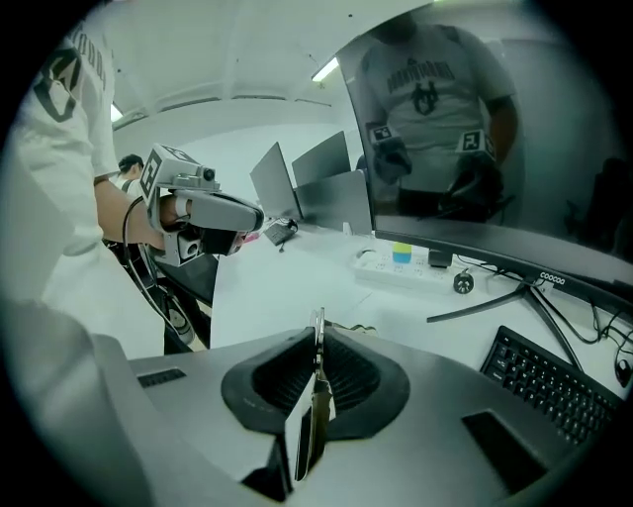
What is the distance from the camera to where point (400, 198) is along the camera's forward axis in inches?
8.57

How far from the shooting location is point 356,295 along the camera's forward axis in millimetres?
314

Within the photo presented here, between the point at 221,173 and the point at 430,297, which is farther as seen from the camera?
the point at 221,173

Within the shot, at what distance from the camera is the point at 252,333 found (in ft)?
0.914

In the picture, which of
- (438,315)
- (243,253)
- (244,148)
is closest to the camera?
(438,315)

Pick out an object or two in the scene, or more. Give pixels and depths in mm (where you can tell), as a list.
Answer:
- white power strip (401, 268): 305 mm
- monitor (494, 150)
- thin metal clip (314, 400)

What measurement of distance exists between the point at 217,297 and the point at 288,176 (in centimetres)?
55.8

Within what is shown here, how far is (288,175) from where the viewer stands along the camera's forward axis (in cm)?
60.8

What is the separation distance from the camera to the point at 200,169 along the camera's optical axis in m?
0.163

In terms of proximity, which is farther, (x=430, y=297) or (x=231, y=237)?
(x=430, y=297)

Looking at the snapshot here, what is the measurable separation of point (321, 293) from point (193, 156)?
11.234ft

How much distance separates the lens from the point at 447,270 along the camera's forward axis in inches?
9.98

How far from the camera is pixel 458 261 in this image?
293 millimetres

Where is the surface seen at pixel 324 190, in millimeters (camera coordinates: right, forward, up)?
(25, 654, 294)

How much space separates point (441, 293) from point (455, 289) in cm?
2.9

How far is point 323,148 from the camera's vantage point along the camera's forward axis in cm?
73.0

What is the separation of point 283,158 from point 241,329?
648 millimetres

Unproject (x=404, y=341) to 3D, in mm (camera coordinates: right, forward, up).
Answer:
(131, 194, -134)
